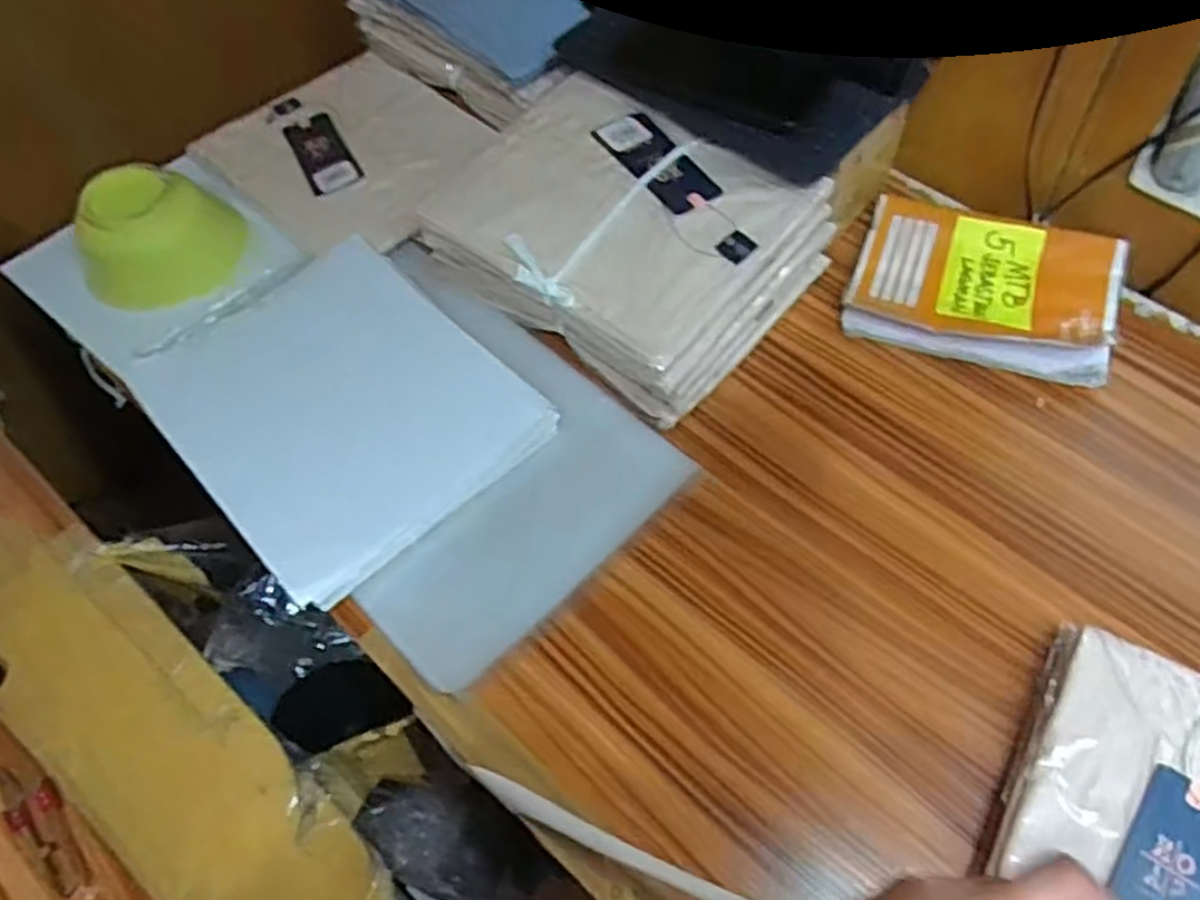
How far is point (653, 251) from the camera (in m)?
0.605
